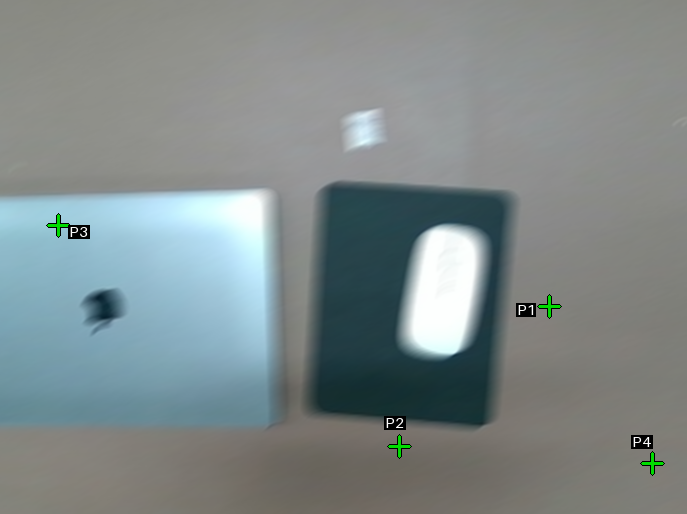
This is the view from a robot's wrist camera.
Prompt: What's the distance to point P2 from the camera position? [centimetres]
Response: 59.3

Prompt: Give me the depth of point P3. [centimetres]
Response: 59.0

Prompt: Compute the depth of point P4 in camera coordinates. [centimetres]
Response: 58.1

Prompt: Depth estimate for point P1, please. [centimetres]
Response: 58.0

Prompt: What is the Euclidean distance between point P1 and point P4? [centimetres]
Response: 16.9

